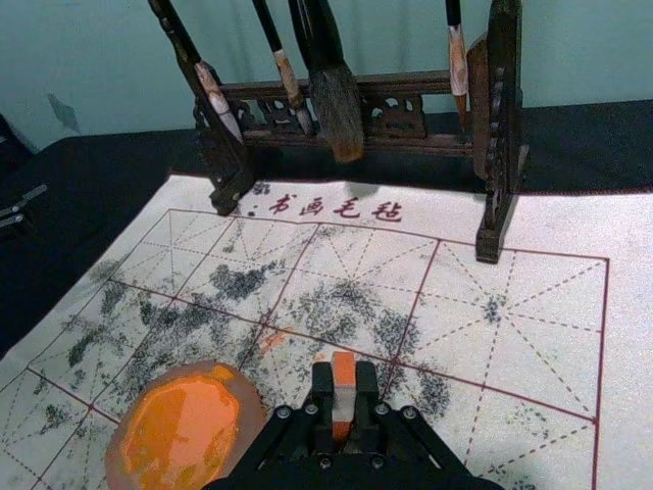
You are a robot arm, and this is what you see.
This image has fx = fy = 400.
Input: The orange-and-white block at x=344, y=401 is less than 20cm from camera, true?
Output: yes
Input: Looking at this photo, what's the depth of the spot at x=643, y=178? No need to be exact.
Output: ~26cm
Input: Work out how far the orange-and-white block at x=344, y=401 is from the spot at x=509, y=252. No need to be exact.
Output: ~17cm
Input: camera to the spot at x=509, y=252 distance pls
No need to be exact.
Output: ~26cm
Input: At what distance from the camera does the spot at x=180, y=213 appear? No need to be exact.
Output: ~43cm
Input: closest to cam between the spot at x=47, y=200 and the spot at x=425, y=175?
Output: the spot at x=425, y=175
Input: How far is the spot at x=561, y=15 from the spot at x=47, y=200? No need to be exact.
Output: ~64cm
